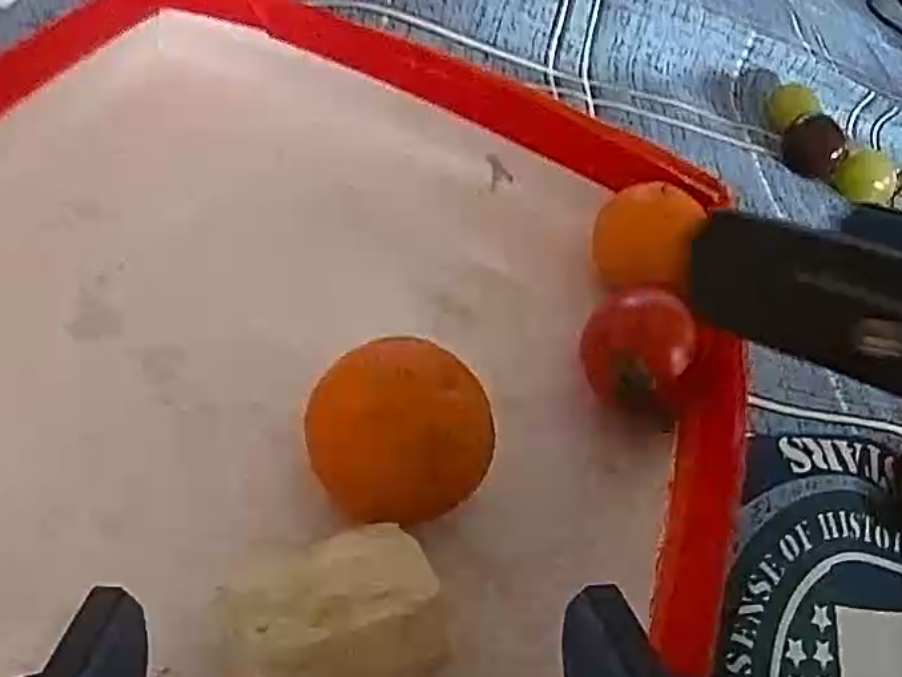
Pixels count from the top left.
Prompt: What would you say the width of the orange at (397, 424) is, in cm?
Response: I'd say 3.6 centimetres.

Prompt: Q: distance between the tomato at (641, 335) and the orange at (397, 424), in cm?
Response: 6.8 centimetres

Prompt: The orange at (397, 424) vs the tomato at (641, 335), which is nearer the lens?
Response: It's the orange.

